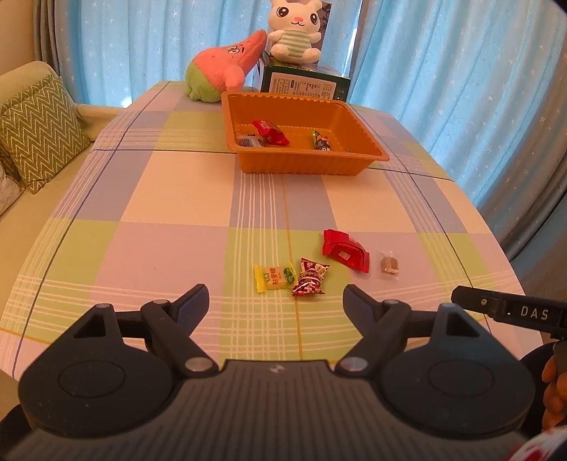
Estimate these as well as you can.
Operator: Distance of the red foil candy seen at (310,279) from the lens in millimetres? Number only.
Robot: 273
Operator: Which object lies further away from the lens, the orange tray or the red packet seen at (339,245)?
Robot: orange tray
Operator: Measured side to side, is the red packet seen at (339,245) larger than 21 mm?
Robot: Yes.
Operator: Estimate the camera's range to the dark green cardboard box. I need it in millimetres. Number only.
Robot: 523
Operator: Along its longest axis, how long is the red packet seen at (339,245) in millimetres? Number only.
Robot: 64
